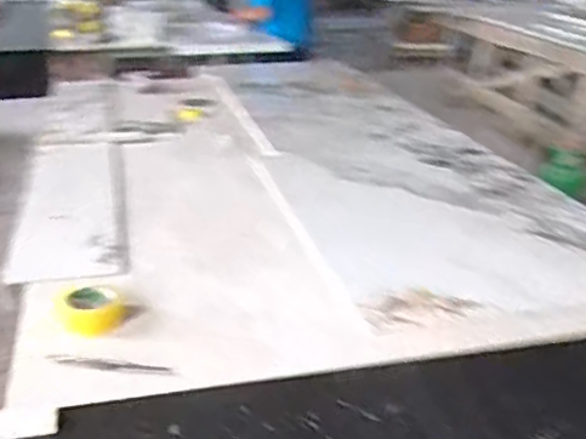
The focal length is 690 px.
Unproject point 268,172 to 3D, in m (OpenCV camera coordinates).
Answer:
(-0.066, -0.126, 1.860)

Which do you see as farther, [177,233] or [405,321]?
[177,233]

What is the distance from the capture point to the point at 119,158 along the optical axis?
193.8 cm

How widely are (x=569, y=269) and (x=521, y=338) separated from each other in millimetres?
288

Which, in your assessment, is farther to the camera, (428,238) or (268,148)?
(268,148)

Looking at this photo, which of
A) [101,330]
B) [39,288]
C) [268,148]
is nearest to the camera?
[101,330]

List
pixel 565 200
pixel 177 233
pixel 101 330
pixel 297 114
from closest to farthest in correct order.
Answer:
pixel 101 330 < pixel 177 233 < pixel 565 200 < pixel 297 114

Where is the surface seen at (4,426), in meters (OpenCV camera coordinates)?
(-0.387, 0.277, 0.907)

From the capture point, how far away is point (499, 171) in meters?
1.866

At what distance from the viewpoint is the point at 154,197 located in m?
1.696

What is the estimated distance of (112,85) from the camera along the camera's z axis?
265.7cm

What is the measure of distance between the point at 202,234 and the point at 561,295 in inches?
28.95

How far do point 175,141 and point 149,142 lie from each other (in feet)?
0.253

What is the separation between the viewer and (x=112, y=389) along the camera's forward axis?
996 mm

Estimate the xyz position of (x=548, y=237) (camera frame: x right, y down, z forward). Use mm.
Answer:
(560, 38, 1533)

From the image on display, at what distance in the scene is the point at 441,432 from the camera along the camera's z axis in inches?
36.32

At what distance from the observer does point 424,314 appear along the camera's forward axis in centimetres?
120.8

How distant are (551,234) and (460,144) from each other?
0.601 meters

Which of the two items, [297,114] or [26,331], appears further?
[297,114]

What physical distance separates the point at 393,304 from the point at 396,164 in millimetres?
786

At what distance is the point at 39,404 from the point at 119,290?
28.7 centimetres

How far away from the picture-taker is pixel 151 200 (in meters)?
1.678

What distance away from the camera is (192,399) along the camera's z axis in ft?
3.157
